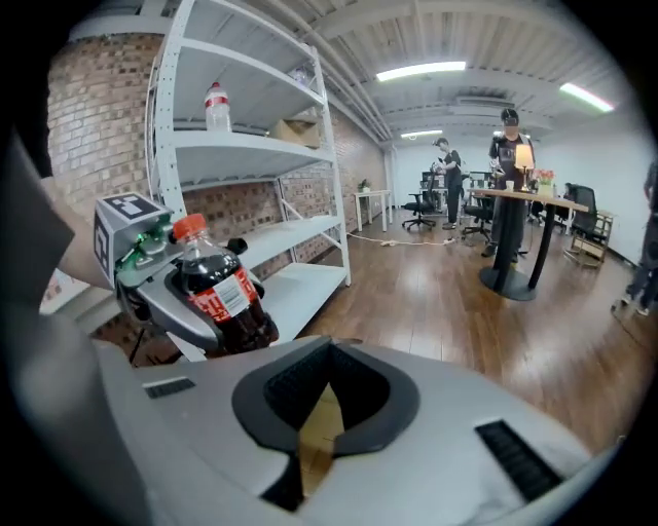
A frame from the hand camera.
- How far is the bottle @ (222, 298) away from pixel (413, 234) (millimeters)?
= 2689
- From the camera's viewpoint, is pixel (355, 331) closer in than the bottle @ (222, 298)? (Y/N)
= N
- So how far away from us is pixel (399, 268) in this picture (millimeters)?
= 1445
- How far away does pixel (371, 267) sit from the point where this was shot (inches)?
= 61.5
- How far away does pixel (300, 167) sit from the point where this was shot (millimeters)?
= 1049
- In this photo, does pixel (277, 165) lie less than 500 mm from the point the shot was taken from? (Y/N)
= N
